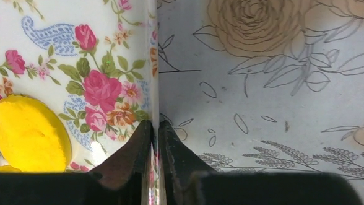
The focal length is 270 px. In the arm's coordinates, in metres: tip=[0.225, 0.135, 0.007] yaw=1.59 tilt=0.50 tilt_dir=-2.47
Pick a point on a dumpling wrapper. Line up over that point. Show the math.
Dumpling wrapper: at (31, 134)
Where the gripper would land: (155, 126)
Gap right in the picture ≈ -0.080 m
Gap up in the picture ≈ -0.016 m
Picture right, in the arm's axes = (cos(yaw), sin(yaw)) = (cos(1.59), sin(1.59)) = (-0.019, 1.000)
Picture up, in the arm's axes = (-sin(yaw), cos(yaw)) = (-1.000, -0.019)
Move = gap right × picture right + gap up × picture up = -0.080 × (-0.019, 1.000) + (-0.016) × (-1.000, -0.019) = (0.018, -0.080) m
New position = tip + move = (0.225, 0.135) + (0.018, -0.080) = (0.243, 0.055) m
Length of the move = √(0.018² + (-0.080)²) = 0.082 m
Already lined up (within 0.02 m)? 0.082 ≥ 0.02, so no
